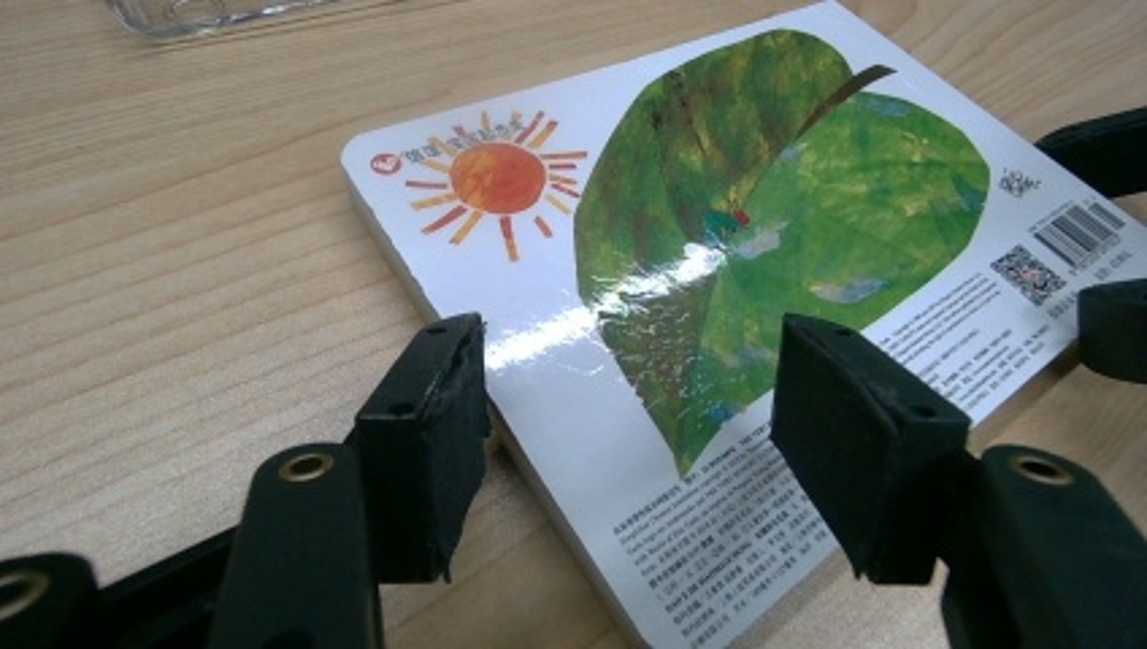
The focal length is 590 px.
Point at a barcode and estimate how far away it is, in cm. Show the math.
Position in the image: (1078, 236)
Edges: (1064, 212), (1098, 254)
Span in pixels = sqrt((1098 - 1064)^2 + (254 - 212)^2) = 54 px
Actual span: about 1.4 cm
Depth = focal length * actual span / span in pixels = 590 * 1.4 / 54 = 15.3 cm
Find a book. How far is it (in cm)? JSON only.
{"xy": [758, 174], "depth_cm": 14.8}
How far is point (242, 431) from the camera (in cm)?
10.9
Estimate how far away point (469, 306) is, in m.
0.106
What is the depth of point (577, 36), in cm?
19.5
